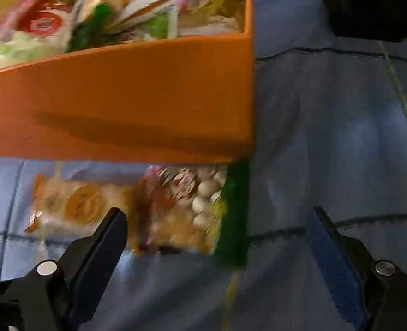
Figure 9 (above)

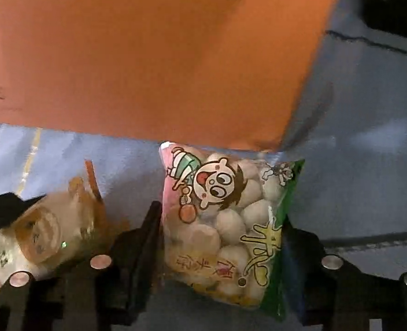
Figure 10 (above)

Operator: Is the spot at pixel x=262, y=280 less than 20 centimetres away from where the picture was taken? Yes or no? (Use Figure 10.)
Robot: yes
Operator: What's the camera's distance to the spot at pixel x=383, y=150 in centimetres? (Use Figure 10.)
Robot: Maybe 16.5 centimetres.
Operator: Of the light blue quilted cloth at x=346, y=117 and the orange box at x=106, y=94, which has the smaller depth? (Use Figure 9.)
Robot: Looks like the orange box.
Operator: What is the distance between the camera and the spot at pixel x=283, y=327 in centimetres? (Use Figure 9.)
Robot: About 15.2 centimetres.
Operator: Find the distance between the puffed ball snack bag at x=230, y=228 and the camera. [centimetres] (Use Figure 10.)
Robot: 10.4 centimetres, roughly.
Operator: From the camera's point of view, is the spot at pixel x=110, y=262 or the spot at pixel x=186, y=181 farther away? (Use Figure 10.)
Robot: The spot at pixel x=186, y=181 is more distant.
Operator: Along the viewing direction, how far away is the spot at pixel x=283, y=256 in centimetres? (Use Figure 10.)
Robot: The camera is 9.8 centimetres from the spot at pixel x=283, y=256.
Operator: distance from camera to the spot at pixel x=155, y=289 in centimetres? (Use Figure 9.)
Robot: Close to 17.3 centimetres.
